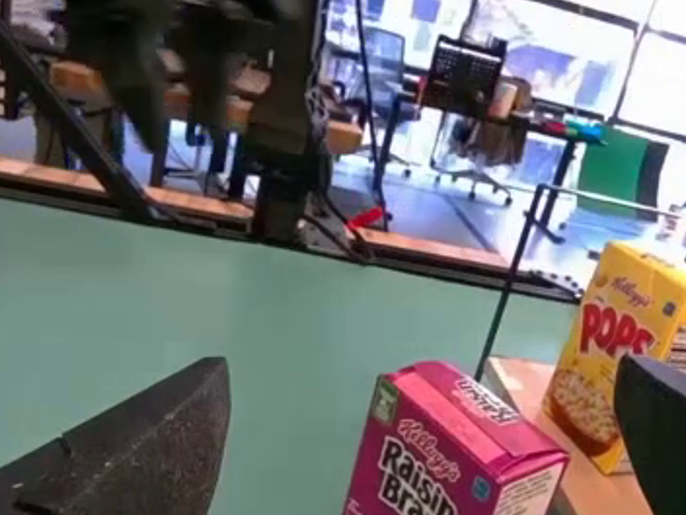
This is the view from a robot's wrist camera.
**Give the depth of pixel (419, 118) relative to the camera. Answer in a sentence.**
Pixel (419, 118) lies at roughly 3.654 meters from the camera.

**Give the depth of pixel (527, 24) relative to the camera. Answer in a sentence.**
Pixel (527, 24) lies at roughly 3.954 meters from the camera.

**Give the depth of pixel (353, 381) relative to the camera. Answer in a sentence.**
Pixel (353, 381) lies at roughly 0.535 meters from the camera.

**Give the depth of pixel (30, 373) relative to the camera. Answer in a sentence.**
Pixel (30, 373) lies at roughly 0.456 meters from the camera.

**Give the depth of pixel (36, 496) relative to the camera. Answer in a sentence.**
Pixel (36, 496) lies at roughly 0.062 meters from the camera.

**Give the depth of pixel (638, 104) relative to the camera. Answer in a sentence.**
Pixel (638, 104) lies at roughly 4.063 meters from the camera.

